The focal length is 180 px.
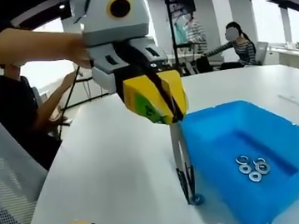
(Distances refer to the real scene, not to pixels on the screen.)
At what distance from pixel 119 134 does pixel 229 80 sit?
1.528 feet

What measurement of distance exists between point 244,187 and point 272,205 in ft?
0.090

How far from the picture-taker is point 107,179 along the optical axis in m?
0.225

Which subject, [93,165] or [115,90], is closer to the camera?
[115,90]

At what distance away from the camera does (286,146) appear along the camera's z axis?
168mm

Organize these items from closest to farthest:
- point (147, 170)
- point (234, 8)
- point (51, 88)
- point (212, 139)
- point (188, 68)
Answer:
point (147, 170), point (212, 139), point (188, 68), point (234, 8), point (51, 88)

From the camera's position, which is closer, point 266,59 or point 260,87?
point 260,87

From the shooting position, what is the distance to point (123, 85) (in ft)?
0.463

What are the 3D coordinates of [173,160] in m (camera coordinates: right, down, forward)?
(0.032, 0.066, 0.234)

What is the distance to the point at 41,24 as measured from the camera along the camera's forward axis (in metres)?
3.522

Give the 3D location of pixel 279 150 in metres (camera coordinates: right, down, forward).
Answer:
(0.170, 0.041, 0.180)

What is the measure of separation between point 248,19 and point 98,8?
459.3 centimetres

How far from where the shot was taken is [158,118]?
0.127 m

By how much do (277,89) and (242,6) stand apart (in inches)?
165.02

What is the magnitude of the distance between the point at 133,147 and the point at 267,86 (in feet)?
1.563

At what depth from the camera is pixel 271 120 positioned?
19.4cm

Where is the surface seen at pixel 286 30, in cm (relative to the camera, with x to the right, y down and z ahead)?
(425.2, -295.1, 395.9)

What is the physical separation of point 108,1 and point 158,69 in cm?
9.6

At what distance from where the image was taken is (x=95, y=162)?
0.275 m

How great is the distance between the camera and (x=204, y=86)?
57.5 centimetres

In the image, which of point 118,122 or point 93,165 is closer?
point 93,165

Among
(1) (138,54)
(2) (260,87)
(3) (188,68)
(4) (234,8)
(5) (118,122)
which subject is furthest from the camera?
(4) (234,8)

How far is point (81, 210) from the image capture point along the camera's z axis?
0.176 meters
